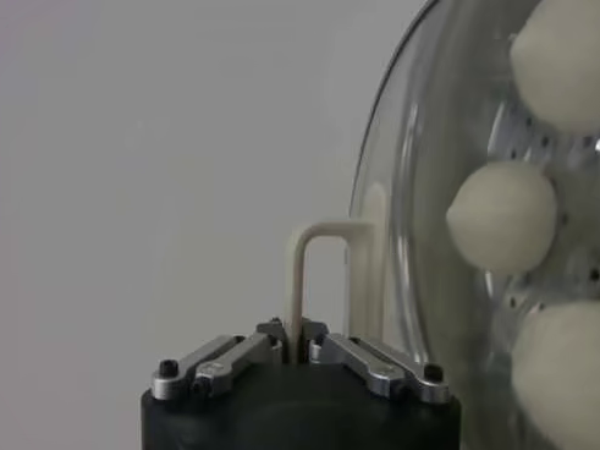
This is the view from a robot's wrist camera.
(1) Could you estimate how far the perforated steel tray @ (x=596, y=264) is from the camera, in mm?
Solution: 213 millimetres
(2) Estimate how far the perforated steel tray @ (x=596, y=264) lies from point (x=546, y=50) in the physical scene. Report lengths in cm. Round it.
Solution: 11 centimetres
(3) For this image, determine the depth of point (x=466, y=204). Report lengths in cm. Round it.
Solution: 25 centimetres
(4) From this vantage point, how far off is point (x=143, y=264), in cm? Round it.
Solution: 49 centimetres
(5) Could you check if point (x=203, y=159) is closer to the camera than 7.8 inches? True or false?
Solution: false
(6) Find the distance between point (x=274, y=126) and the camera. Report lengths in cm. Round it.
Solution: 50 centimetres
